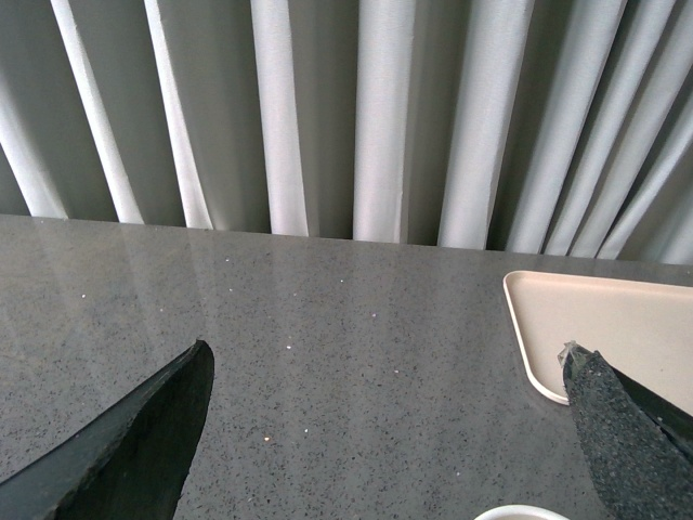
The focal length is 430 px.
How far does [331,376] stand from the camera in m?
0.421

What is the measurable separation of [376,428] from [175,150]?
46.5 centimetres

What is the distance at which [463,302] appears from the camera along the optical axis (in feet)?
1.746

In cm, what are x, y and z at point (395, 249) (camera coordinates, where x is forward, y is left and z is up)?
(64.9, -7.5, 2.5)

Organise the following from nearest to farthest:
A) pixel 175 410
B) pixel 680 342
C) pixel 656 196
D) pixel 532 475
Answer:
1. pixel 175 410
2. pixel 532 475
3. pixel 680 342
4. pixel 656 196

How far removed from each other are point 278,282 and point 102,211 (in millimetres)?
387

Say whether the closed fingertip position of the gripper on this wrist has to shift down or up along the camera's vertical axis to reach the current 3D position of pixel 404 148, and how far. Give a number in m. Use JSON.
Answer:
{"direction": "up", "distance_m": 0.176}

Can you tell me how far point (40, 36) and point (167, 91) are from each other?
20.3cm

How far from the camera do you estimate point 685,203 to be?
1.977 feet

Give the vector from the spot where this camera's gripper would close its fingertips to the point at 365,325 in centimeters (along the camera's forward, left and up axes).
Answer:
(38.8, -1.4, -4.6)

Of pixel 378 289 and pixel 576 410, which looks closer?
pixel 576 410

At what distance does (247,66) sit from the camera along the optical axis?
0.570m

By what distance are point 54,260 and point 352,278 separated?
1.382 feet

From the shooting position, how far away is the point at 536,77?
1.753 feet

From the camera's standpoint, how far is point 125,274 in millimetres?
576

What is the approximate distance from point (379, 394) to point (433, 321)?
0.437ft

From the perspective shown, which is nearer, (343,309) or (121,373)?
(121,373)

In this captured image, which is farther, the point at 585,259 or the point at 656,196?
the point at 585,259

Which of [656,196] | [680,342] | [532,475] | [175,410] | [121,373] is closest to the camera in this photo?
[175,410]

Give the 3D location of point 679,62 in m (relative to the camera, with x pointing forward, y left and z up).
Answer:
(0.467, -0.364, 0.222)

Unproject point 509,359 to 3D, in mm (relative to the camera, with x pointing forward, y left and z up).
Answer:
(448, -171, -97)

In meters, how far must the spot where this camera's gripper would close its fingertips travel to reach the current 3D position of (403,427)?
0.298

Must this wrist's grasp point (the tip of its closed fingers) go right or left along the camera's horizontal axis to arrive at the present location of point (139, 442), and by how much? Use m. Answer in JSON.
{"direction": "left", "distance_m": 0.043}

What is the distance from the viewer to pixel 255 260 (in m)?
0.612

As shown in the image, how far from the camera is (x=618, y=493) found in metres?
0.081

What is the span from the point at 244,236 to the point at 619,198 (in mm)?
539

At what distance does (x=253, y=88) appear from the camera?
583 millimetres
